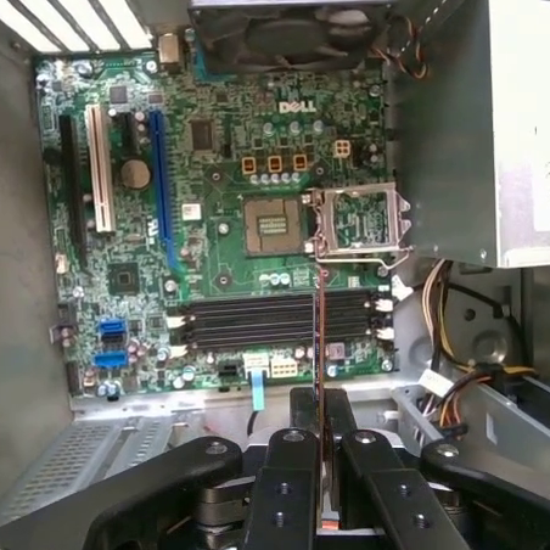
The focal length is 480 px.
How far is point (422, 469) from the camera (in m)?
0.105
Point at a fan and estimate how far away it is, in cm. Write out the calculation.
Pixel: (279, 23)
Endpoints: (194, 24), (385, 24)
Size in pixels = 385 - 194 = 191 px
True size ≈ 9.0 cm
Depth = focal length · true size / size in pixels = 480 · 9.0 / 191 = 22.6 cm
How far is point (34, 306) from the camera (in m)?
0.317
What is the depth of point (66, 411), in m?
0.353
